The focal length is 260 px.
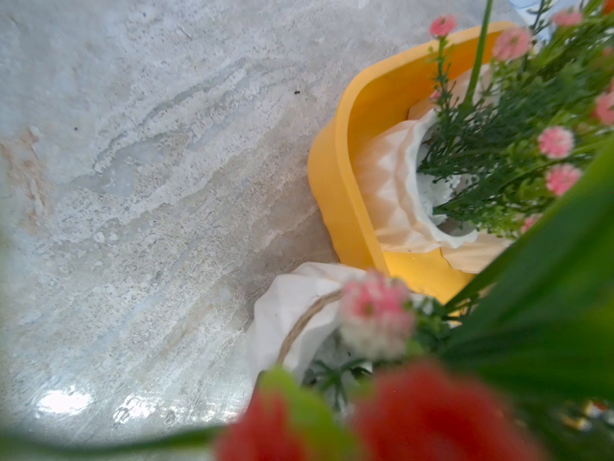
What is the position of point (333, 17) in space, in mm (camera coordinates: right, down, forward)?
(22, -179, 237)

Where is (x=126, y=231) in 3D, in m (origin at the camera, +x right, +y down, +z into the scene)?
(-0.116, 0.001, 0.156)

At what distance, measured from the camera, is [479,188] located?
141mm

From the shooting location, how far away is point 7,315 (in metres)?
0.128

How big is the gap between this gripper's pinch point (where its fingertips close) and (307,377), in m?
0.010

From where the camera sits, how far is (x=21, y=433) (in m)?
0.128

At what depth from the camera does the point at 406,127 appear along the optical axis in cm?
17.8

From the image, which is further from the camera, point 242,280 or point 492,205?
point 242,280

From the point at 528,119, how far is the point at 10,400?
28.9 centimetres

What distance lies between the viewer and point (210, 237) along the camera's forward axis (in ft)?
0.591

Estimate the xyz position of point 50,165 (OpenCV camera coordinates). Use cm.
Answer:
(-15.1, -3.6, 14.0)

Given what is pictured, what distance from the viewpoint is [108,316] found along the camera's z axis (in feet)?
0.491

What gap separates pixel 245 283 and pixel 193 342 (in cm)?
5.2

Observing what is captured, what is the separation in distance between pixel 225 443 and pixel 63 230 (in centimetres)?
15.8

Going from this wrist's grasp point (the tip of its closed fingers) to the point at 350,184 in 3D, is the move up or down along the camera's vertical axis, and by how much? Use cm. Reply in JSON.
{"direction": "up", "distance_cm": 7.6}

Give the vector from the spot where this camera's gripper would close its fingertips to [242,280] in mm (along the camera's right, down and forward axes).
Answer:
(-41, -17, 95)

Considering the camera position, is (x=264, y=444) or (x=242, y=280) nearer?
(x=264, y=444)

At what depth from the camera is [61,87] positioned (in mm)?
144

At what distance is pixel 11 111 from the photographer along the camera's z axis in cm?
13.3

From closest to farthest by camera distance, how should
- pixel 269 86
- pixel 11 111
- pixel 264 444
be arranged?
pixel 264 444
pixel 11 111
pixel 269 86

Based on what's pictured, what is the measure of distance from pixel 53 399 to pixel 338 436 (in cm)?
17.6

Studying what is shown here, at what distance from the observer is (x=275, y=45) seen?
0.210 m

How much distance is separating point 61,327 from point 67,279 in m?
0.026

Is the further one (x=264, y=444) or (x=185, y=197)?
(x=185, y=197)

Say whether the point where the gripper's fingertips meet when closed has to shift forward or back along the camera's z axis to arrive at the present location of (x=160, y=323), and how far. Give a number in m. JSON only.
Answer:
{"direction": "forward", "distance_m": 0.069}

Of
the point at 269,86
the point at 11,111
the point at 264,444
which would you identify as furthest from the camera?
the point at 269,86

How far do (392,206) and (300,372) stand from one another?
112 millimetres
